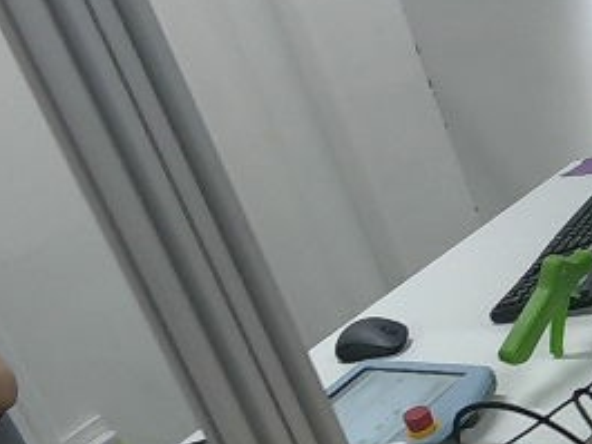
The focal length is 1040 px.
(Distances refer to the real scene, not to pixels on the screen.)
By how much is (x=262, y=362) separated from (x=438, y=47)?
2100 mm

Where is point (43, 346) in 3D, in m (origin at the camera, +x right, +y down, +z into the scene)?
(-0.607, 0.304, 2.539)

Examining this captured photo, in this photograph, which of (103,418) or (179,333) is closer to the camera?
(179,333)

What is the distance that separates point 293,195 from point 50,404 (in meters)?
0.83

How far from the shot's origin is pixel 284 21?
2721 millimetres

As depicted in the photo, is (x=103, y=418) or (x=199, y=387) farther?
(x=103, y=418)

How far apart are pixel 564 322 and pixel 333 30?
1.65 meters

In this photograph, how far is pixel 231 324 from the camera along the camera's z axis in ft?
1.64

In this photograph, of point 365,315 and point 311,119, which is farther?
point 311,119

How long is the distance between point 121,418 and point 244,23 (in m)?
1.06

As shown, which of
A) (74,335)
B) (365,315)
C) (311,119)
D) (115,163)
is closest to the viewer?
(115,163)

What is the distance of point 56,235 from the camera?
8.502 feet

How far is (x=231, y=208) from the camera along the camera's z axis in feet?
1.67

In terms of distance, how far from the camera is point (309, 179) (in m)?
2.81

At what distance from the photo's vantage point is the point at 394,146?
264.9 cm

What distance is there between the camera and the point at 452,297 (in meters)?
1.42

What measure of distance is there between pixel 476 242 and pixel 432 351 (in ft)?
1.32

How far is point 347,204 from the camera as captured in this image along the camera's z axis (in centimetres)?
283.9

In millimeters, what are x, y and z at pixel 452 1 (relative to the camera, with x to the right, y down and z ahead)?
(382, -536, 2563)

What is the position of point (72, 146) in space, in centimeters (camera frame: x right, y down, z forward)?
(-9.9, -3.3, 47.9)

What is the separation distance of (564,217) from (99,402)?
4.802 ft

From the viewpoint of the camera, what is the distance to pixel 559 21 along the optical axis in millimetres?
2830

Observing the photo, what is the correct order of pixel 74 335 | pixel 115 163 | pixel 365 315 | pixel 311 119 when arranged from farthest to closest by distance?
pixel 311 119 → pixel 74 335 → pixel 365 315 → pixel 115 163
